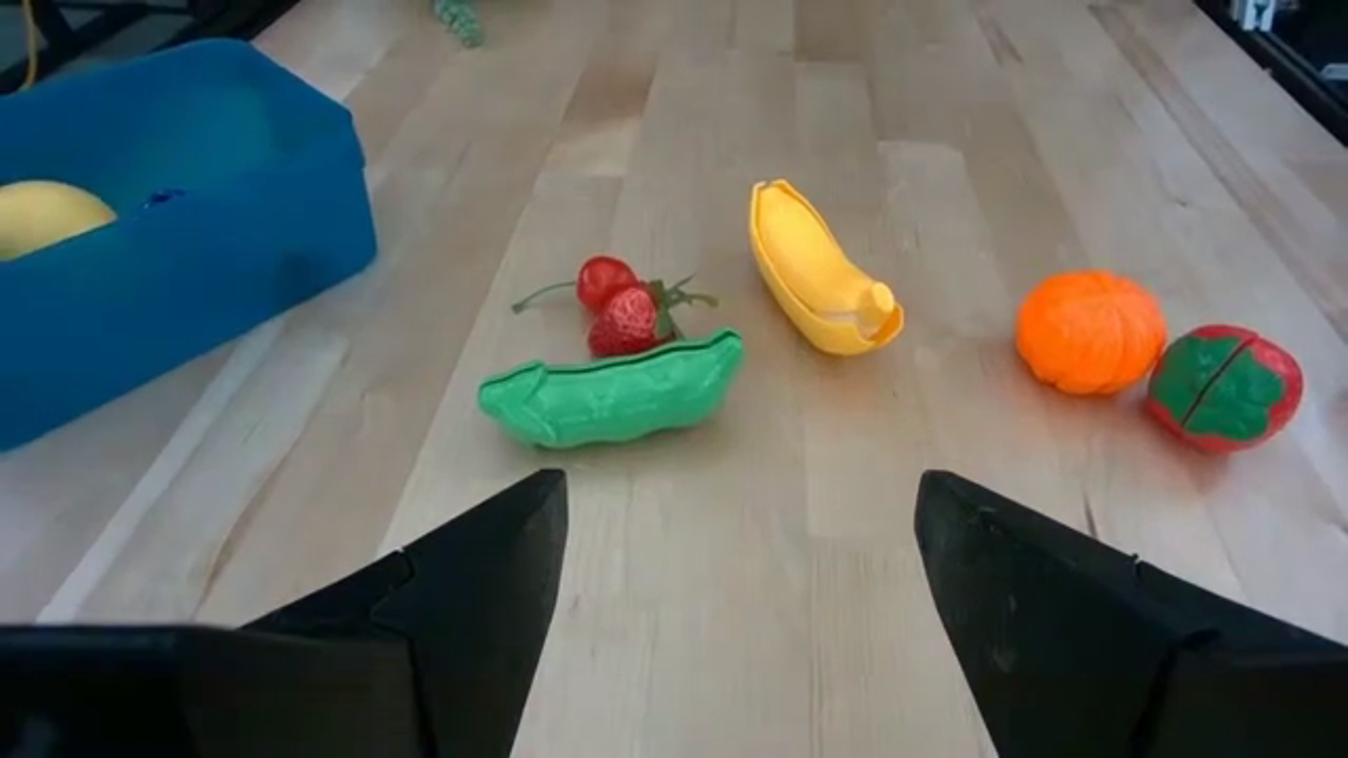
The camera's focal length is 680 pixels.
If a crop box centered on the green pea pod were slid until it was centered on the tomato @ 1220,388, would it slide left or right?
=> right
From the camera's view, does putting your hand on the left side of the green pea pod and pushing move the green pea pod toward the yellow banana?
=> yes
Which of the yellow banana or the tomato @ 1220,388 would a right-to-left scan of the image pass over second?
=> the yellow banana
